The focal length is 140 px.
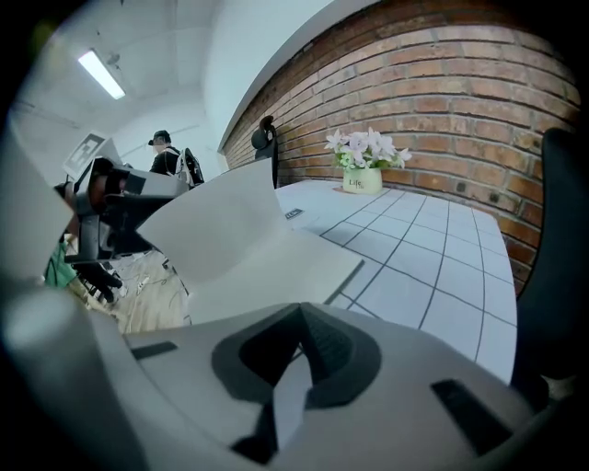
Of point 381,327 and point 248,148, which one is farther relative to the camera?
point 248,148

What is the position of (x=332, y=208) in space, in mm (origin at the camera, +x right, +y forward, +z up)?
(87, 345, 65)

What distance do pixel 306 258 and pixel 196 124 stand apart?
3802mm

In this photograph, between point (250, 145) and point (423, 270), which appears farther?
point (250, 145)

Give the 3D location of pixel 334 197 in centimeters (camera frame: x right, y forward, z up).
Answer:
(11.2, 41.8, 11.4)

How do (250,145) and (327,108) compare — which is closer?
(327,108)

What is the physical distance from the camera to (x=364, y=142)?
0.960ft

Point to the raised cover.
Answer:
(221, 216)

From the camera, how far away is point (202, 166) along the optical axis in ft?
8.229

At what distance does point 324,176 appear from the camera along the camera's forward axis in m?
0.713

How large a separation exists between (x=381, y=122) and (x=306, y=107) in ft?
1.379

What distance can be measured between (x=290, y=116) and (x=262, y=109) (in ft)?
1.308

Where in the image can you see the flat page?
[285,271]

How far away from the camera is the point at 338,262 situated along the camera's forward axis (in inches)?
6.97

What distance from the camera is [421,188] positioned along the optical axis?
36.1cm

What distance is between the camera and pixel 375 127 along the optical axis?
38.9 cm

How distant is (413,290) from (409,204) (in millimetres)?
265

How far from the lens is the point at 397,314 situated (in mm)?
106

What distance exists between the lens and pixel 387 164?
337mm
